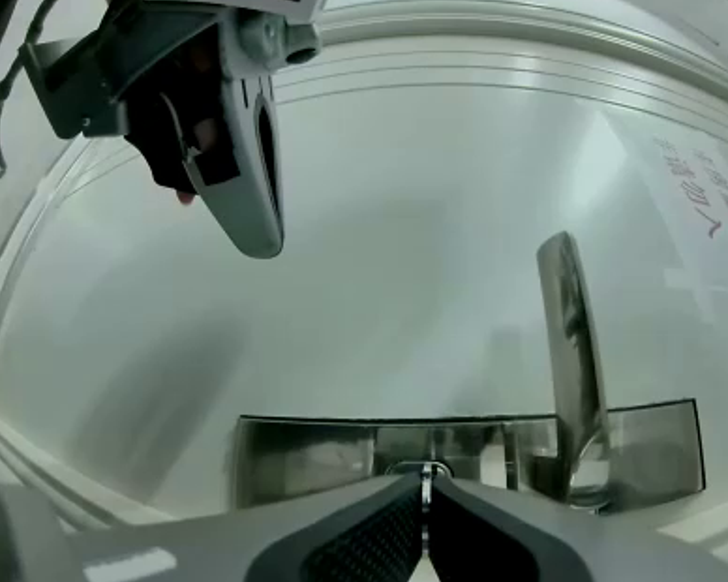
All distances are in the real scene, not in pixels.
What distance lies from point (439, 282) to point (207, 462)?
221 mm

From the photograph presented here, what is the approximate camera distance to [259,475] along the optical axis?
16.7 centimetres

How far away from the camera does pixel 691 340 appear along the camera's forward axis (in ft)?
0.421

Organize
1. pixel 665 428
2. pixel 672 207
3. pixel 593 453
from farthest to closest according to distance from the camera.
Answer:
pixel 672 207 → pixel 665 428 → pixel 593 453

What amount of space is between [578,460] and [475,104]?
0.404 meters

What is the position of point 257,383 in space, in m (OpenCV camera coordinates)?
(-0.080, 0.065, 0.204)

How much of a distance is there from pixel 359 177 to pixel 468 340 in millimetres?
198

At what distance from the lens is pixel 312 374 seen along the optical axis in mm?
197

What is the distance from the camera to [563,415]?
0.095 m

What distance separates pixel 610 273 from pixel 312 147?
34.0 centimetres

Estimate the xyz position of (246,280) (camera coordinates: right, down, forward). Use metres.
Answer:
(-0.103, -0.010, 0.254)

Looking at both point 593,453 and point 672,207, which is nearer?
point 593,453

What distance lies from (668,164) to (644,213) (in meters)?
0.136

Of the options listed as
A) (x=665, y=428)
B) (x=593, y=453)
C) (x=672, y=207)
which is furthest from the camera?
(x=672, y=207)

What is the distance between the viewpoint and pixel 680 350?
0.423 feet

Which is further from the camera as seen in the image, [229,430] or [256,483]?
[229,430]

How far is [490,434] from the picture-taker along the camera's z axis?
0.145 m

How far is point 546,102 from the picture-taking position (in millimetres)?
310

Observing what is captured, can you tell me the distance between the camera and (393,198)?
0.860 ft

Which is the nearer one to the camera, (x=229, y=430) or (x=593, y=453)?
(x=593, y=453)

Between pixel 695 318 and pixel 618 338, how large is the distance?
9.3 cm

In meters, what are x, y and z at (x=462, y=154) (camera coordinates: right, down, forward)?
(0.095, -0.145, 0.275)

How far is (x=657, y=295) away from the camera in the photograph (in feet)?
0.508
